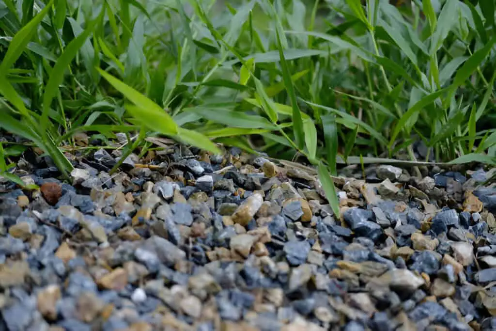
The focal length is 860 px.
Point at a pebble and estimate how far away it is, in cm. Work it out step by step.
Location: (247, 209)
Endpoints: (235, 223), (261, 194)
Span in pixels = √((261 − 235)² + (223 − 194)²) = 39 px
True span ≈ 2.0 cm
Distance = focal length × true span / span in pixels = 860 × 2.0 / 39 = 44.1 cm
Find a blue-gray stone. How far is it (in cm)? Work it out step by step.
Location: (363, 223)
Endpoints: (346, 210), (379, 236)
Span in pixels = √((379 − 346)² + (236 − 210)²) = 42 px
True span ≈ 2.3 cm
Distance = focal length × true span / span in pixels = 860 × 2.3 / 42 = 47.1 cm
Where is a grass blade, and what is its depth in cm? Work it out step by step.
Location: (292, 98)
Endpoints: (276, 28), (302, 147)
Span in pixels = √((302 − 276)² + (147 − 28)²) = 122 px
True span ≈ 6.9 cm
Distance = focal length × true span / span in pixels = 860 × 6.9 / 122 = 48.6 cm
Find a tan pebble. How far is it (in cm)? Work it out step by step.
Location: (48, 302)
Endpoints: (47, 319), (50, 285)
Span in pixels = √((50 − 47)² + (319 − 285)²) = 34 px
True span ≈ 1.5 cm
Distance = focal length × true span / span in pixels = 860 × 1.5 / 34 = 37.9 cm
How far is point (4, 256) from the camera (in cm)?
39.9
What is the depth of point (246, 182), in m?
0.499
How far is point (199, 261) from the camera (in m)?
0.416
